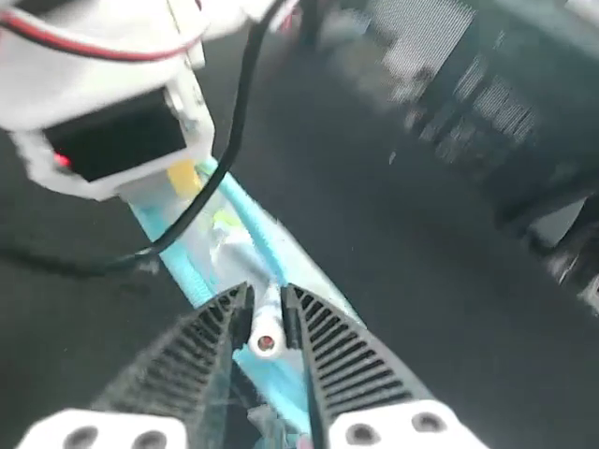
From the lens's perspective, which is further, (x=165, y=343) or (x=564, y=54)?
(x=564, y=54)

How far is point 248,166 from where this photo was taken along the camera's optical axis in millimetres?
407

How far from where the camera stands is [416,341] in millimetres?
350

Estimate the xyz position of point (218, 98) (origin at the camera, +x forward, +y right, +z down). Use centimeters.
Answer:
(45.3, -8.0, -12.9)

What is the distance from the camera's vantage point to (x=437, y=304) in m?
0.381

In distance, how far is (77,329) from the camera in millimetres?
269

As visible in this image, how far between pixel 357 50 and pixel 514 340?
37.6 cm

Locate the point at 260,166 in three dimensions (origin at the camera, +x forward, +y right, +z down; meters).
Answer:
(0.413, -0.033, -0.052)

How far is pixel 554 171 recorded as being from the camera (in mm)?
452

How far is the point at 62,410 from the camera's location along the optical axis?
0.794 ft

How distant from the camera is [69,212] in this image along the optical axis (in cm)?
31.5

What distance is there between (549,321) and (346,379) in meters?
0.406

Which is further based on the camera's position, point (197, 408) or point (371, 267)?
point (371, 267)

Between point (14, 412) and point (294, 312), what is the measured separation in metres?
0.207

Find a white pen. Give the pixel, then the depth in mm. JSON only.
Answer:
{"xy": [267, 329], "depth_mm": 124}

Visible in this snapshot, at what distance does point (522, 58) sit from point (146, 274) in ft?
1.248

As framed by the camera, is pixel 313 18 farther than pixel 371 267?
Yes

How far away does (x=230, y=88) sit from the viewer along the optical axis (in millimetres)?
469
